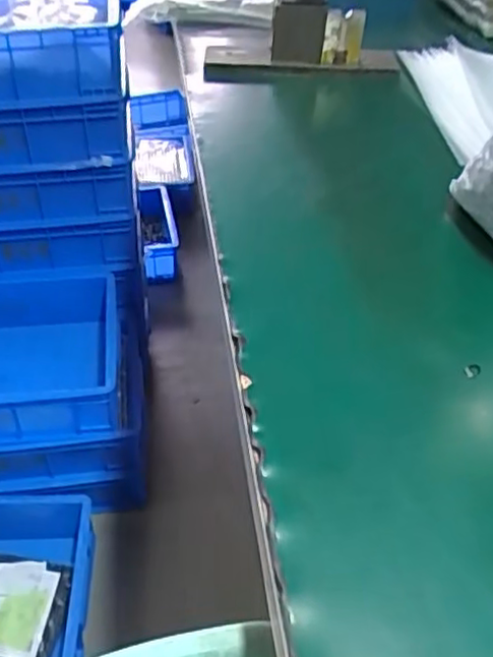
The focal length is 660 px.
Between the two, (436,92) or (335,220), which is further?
(436,92)

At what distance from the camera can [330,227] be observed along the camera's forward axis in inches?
19.83

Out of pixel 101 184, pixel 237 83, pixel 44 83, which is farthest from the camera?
pixel 101 184

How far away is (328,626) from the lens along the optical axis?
10.67 inches

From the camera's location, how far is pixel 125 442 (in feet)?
3.429

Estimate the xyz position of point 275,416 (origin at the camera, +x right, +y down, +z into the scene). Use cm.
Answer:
(1.5, 4.8, 36.0)

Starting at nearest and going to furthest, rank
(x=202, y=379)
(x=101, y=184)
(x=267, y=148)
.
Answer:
(x=267, y=148)
(x=101, y=184)
(x=202, y=379)

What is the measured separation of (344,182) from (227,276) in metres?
0.167

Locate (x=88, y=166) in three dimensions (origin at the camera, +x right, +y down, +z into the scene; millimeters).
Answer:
(-254, -259, 1061)

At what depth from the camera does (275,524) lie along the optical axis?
1.005 feet

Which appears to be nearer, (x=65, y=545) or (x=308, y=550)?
(x=308, y=550)

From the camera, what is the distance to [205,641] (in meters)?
0.319

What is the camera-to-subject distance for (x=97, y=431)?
1022mm

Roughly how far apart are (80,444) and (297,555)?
2.634 feet

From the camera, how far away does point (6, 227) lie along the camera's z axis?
110.9cm

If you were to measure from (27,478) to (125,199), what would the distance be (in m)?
0.493

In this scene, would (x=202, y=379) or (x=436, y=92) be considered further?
(x=202, y=379)

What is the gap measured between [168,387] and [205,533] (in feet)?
1.136

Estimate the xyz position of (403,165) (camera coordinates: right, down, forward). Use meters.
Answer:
(0.135, -0.141, 0.597)

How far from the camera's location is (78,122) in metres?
1.017

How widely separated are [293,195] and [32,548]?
851mm

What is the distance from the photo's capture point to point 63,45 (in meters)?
0.938

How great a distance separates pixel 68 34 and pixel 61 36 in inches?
0.41
